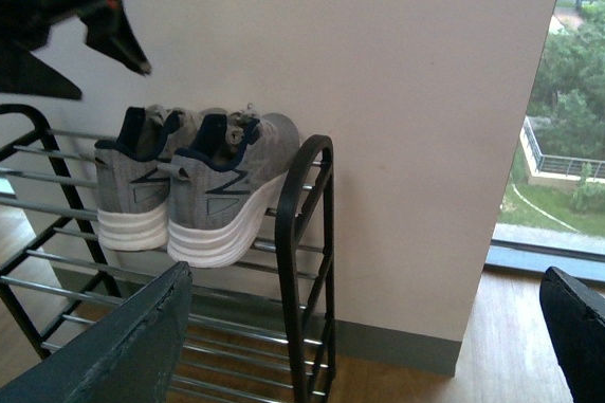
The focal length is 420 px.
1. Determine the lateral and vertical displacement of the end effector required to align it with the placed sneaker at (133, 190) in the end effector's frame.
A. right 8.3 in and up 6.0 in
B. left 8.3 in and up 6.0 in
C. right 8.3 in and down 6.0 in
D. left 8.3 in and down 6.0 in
D. left 8.3 in and down 6.0 in
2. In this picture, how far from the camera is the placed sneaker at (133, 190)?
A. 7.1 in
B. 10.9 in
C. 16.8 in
C. 16.8 in
